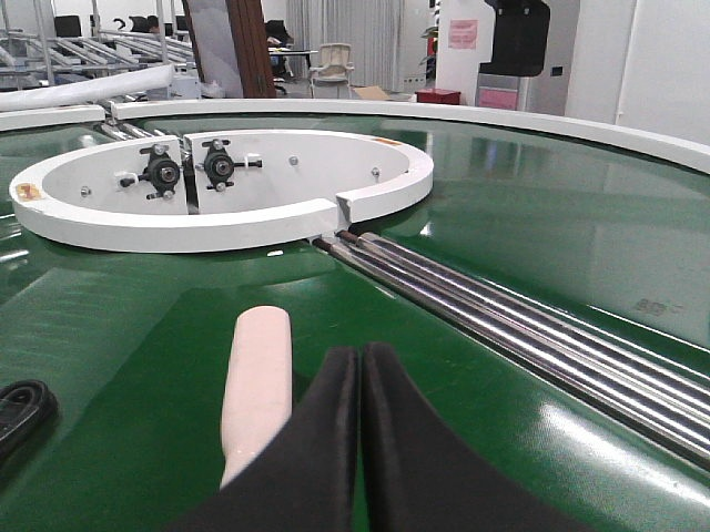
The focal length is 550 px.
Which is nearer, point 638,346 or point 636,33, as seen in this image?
point 638,346

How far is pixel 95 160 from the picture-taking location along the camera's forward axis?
950 millimetres

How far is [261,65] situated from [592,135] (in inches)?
51.27

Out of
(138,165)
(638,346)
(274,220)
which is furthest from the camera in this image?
(138,165)

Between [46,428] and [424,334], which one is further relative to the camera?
[424,334]

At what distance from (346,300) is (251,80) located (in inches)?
69.12

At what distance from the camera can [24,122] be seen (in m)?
1.365

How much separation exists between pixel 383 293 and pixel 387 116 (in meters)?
1.201

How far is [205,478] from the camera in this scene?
1.045 feet

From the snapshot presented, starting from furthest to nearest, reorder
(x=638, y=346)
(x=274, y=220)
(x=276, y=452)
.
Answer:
(x=274, y=220) → (x=638, y=346) → (x=276, y=452)

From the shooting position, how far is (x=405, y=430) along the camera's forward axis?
81 millimetres

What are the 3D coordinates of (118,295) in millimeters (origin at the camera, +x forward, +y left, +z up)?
(533, 232, -47)

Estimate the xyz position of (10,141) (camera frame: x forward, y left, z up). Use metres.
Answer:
(1.246, 0.785, 0.240)

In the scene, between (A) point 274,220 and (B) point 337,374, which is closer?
(B) point 337,374

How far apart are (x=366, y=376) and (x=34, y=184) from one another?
2.622ft

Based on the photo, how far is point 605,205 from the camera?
81.5 centimetres

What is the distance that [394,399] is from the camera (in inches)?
3.59

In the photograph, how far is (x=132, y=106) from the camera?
1.537 metres

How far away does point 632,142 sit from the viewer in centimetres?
116.3

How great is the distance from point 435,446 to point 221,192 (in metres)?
1.126

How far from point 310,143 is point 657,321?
0.805 m

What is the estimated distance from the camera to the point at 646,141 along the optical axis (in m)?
1.135

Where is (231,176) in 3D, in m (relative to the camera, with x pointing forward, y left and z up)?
(1.145, 0.263, 0.148)
